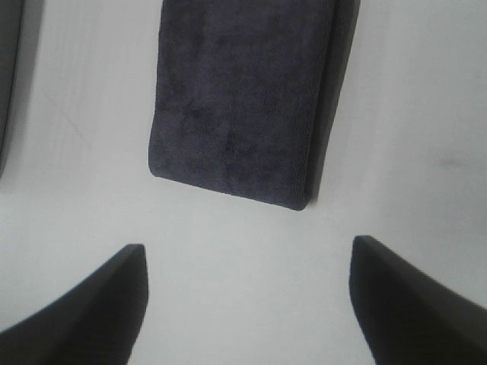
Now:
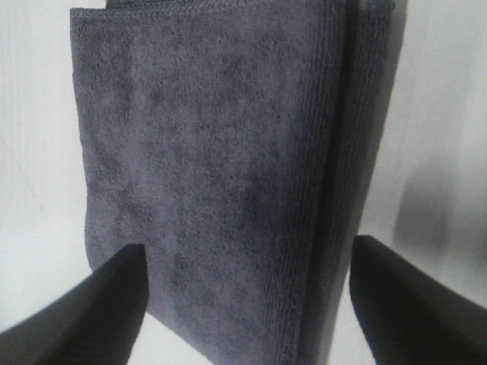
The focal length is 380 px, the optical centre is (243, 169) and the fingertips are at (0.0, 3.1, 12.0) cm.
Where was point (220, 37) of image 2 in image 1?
[267, 6]
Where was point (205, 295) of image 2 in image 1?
[251, 146]
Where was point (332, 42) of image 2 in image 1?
[330, 3]
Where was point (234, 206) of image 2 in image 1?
[271, 93]
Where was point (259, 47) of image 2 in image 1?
[291, 9]
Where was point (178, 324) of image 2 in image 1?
[226, 177]
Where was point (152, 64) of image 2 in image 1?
[220, 24]
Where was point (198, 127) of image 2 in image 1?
[250, 54]
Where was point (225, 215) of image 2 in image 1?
[265, 99]
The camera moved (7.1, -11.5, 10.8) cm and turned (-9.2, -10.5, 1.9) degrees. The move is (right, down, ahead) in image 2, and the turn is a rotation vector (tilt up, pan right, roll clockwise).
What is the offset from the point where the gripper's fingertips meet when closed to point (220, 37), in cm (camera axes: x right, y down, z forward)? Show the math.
In image 1: (267, 6)
Lens distortion: small
Corrected for the turn = (267, 6) rotated by (9.2, 10.5, -1.9) degrees = (337, -81)
Parallax in y = -81 - 37 = -118 px
Pixels from centre = -81 - 169 = -250 px
Depth = (focal length * move down - pixels from centre * move ahead) / parallax = (380 * (-11.5) - (-250) * 10.8) / (-118) = (-4370 - (-2700)) / (-118) = -1670 / (-118) = 14.2 cm
Right of the camera = (x - centre x) * depth / focal length = (220 - 243) * 14.2 / 380 = -0.9 cm
Down from the camera = (y - centre y) * depth / focal length = (37 - 169) * 14.2 / 380 = -4.9 cm
Offset = (right, down, depth) - fingertips = (-0.9, -4.9, 14.2) - (0.0, 3.1, 12.0) = (-0.9, -8.0, 2.2) cm
Between the fingers? no
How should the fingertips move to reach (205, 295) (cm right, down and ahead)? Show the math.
In image 1: (251, 146)
Lens distortion: small
Corrected for the turn = (251, 146) rotated by (9.2, 10.5, -1.9) degrees = (321, 81)
Parallax in y = 81 - 295 = -214 px
Pixels from centre = 81 - 169 = -88 px
Depth = (focal length * move down - pixels from centre * move ahead) / parallax = (380 * (-11.5) - (-88) * 10.8) / (-214) = (-4370 - (-950.4)) / (-214) = -3419.6 / (-214) = 16.0 cm
Right of the camera = (x - centre x) * depth / focal length = (205 - 243) * 16.0 / 380 = -1.6 cm
Down from the camera = (y - centre y) * depth / focal length = (295 - 169) * 16.0 / 380 = 5.3 cm
Offset = (right, down, depth) - fingertips = (-1.6, 5.3, 16.0) - (0.0, 3.1, 12.0) = (-1.6, 2.2, 4.0) cm
Between the fingers? no
